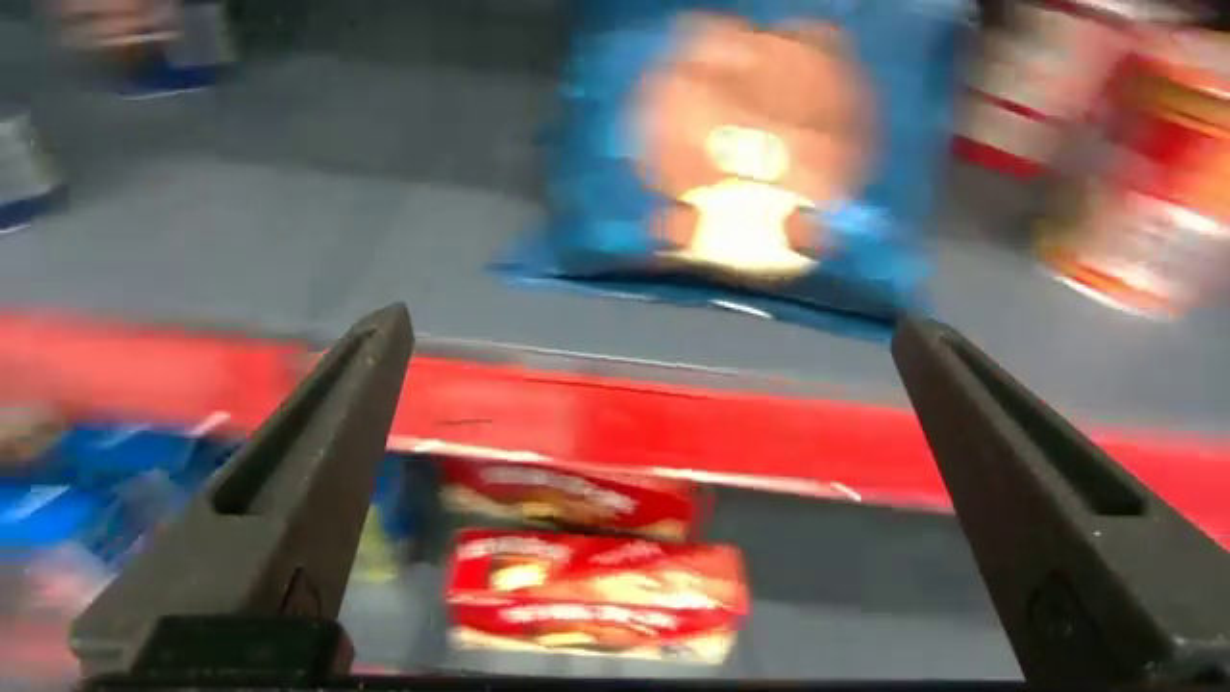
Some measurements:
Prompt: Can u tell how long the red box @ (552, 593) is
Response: 23.6 cm

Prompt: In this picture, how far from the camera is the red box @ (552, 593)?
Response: 49.1 cm

